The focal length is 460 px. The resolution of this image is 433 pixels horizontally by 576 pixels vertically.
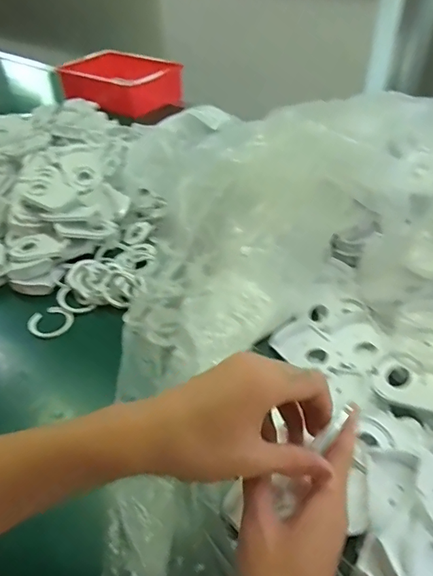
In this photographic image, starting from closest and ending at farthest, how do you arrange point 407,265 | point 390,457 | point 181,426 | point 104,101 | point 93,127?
point 181,426
point 390,457
point 407,265
point 93,127
point 104,101

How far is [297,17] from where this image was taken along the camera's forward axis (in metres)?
1.997

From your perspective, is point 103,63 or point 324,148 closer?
point 324,148

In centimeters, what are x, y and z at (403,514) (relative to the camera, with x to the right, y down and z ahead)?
(14.6, 17.7, 35.9)

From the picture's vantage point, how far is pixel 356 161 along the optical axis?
0.558 meters

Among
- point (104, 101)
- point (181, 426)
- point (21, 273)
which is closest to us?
point (181, 426)

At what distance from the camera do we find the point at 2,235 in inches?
28.02

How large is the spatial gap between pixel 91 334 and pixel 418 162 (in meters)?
0.459

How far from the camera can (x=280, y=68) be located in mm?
2153

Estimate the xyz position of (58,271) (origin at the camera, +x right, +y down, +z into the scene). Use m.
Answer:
(-0.222, -0.023, 0.646)

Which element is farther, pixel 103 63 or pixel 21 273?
pixel 103 63

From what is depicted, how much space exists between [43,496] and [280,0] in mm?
2162

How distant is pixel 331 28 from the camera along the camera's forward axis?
2059 millimetres

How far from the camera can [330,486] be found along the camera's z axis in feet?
0.970

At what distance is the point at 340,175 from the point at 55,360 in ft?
1.336

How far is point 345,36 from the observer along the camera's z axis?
2086 millimetres

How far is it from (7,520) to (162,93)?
3.783ft

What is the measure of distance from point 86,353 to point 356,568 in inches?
14.07

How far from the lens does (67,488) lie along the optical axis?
0.289 m

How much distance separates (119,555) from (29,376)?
0.728 feet

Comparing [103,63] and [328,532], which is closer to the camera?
[328,532]

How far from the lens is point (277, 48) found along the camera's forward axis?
2.073 m

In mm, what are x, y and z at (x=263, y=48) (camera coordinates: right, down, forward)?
(214, -1083, 2069)
